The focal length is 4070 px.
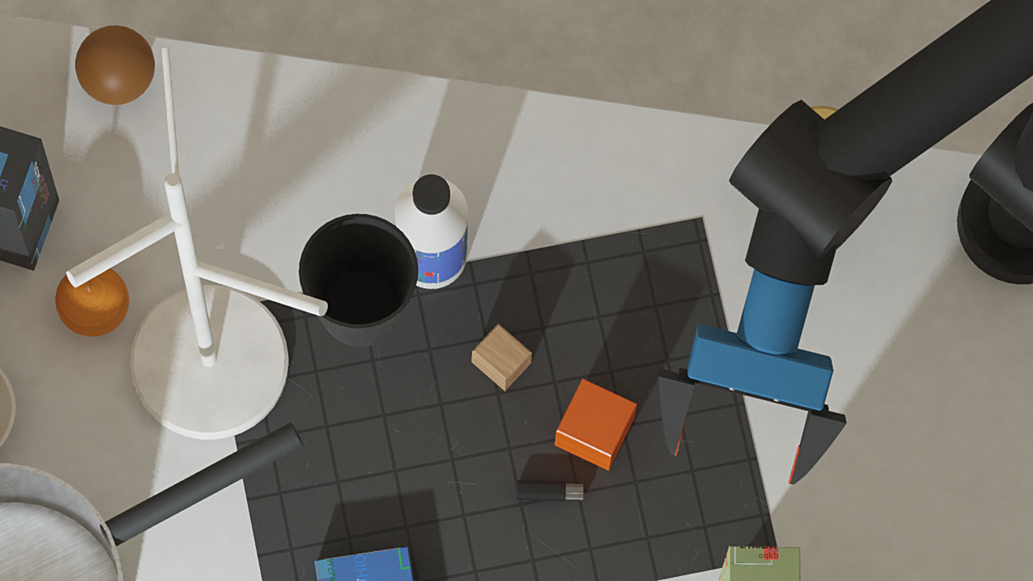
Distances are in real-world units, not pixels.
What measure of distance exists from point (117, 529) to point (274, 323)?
0.25m

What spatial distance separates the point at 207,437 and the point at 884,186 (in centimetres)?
67.8

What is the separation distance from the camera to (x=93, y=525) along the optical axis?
3.28 m

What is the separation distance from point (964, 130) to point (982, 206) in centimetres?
79.8

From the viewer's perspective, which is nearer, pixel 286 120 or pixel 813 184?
pixel 813 184

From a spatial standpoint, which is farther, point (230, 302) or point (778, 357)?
point (230, 302)

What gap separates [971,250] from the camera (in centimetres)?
339.1

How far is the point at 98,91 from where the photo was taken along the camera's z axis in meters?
3.39

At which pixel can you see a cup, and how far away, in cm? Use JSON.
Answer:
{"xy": [359, 277], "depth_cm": 315.8}

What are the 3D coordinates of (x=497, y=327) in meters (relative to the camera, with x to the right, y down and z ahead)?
(-0.016, 0.030, 3.348)

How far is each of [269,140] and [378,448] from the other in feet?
0.93

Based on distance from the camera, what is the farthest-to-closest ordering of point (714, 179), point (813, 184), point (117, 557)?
point (714, 179), point (117, 557), point (813, 184)

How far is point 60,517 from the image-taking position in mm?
3331

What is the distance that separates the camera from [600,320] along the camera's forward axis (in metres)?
3.39

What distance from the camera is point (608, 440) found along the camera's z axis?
3311 mm

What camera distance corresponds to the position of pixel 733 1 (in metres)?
4.21

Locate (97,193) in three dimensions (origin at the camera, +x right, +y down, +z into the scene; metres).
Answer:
(-0.351, -0.081, 3.413)

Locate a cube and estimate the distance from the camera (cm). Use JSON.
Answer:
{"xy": [595, 424], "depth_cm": 331.4}

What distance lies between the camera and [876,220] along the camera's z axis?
11.221 feet
